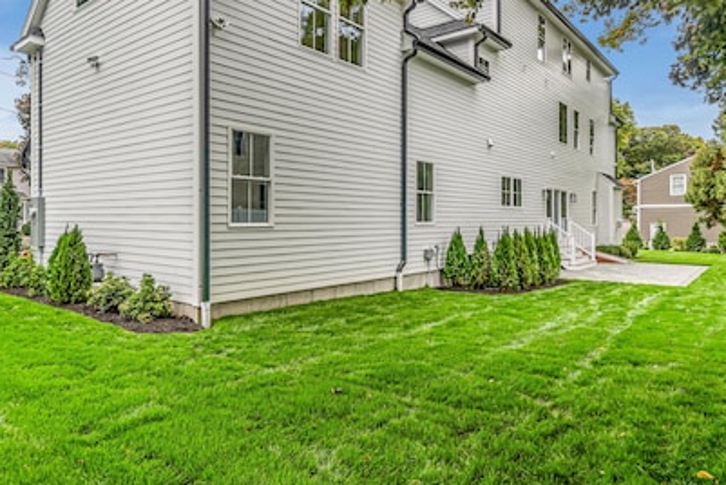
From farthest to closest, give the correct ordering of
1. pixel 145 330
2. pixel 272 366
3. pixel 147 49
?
1. pixel 147 49
2. pixel 145 330
3. pixel 272 366

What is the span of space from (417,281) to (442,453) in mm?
7361

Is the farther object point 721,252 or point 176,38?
point 721,252

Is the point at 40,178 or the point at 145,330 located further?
the point at 40,178

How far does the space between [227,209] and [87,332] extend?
7.60 ft

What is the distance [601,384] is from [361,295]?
506 centimetres

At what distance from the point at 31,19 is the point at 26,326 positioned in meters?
7.07

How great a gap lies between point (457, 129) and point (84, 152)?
768 cm

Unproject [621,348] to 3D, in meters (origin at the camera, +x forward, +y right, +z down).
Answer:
(5.72, 2.90, 1.19)

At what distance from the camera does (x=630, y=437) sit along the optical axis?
3362 mm

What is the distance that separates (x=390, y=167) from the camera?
9.47 meters

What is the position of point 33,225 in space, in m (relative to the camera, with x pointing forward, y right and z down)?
(9.83, -6.75, -0.35)

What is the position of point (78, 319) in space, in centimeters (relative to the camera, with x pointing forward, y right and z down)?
(655, -386, 104)

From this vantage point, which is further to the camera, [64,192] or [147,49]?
[64,192]

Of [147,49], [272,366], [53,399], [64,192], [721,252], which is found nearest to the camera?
[53,399]

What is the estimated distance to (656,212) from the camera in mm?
33127

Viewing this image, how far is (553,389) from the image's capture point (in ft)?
14.0

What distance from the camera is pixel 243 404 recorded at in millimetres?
3736

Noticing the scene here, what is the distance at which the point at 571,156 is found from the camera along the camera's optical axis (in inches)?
680

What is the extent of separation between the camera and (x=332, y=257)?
8445mm

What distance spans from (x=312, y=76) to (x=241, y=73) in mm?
1381

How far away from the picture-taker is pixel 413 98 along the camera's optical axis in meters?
10.0

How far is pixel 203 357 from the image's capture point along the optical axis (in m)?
4.99
